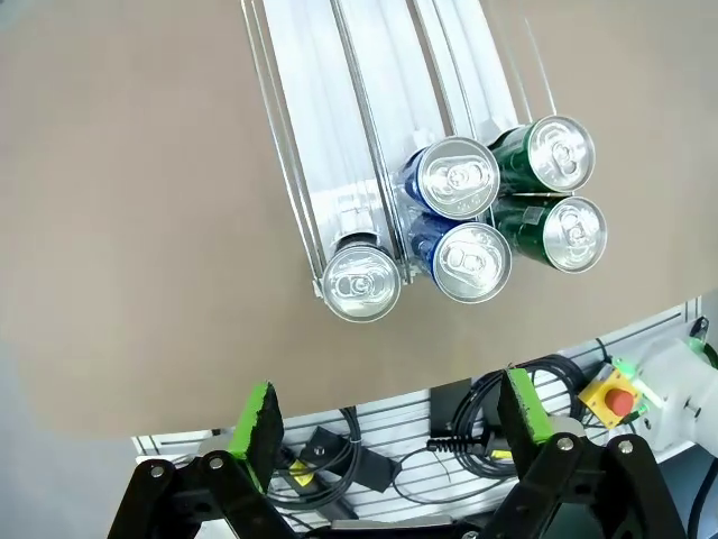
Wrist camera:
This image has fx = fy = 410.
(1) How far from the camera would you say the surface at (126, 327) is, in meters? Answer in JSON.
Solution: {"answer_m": 0.406}
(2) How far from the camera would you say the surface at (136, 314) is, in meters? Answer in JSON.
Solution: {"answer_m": 0.403}
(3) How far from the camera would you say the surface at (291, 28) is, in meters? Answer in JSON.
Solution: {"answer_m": 0.342}
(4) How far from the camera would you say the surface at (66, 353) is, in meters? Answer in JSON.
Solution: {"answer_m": 0.415}
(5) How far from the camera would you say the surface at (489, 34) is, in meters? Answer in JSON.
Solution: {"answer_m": 0.345}
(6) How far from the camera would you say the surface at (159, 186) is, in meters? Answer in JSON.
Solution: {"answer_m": 0.377}
